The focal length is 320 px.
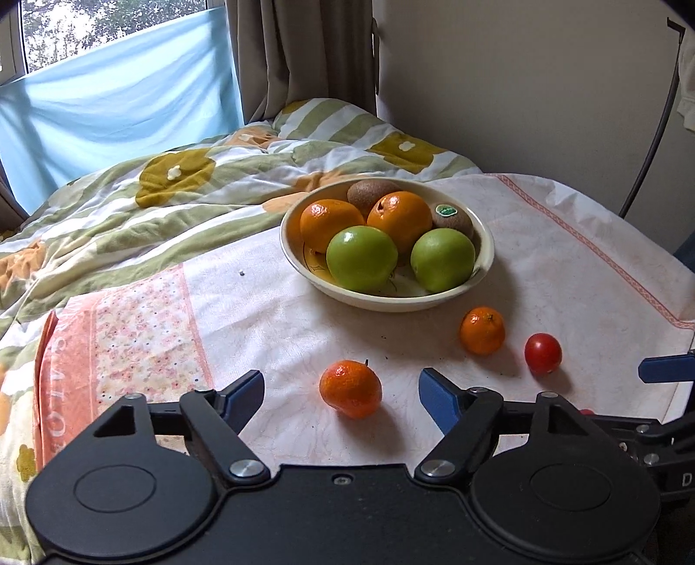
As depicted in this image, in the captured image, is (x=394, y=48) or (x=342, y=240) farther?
(x=394, y=48)

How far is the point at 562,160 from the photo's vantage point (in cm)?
71.6

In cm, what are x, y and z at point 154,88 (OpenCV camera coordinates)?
(-80.3, -90.8, 98.3)

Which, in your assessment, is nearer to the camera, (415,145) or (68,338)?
(68,338)

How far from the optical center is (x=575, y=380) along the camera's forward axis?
211 millimetres

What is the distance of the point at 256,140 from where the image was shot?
99.8 cm

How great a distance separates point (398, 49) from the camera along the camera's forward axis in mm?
1028

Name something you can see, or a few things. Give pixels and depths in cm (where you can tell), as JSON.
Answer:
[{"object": "small mandarin", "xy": [351, 387], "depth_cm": 18.6}, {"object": "striped flowered quilt", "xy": [151, 204], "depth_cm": 74.5}, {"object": "dark cable", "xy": [653, 144]}, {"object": "round tomato", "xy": [543, 352], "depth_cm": 20.5}, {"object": "cream bowl", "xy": [486, 256], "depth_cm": 26.5}]

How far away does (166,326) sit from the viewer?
258mm

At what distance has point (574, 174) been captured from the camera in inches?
27.58

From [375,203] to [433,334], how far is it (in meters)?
0.147

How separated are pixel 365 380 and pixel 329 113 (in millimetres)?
1087

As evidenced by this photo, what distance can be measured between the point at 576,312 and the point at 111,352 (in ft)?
1.450

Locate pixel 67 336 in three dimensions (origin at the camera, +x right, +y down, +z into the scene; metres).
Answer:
(-0.283, 0.036, 0.243)

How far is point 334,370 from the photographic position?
19.2cm

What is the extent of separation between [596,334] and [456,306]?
151mm

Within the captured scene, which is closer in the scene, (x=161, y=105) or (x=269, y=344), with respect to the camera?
(x=269, y=344)

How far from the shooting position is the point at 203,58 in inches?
39.60
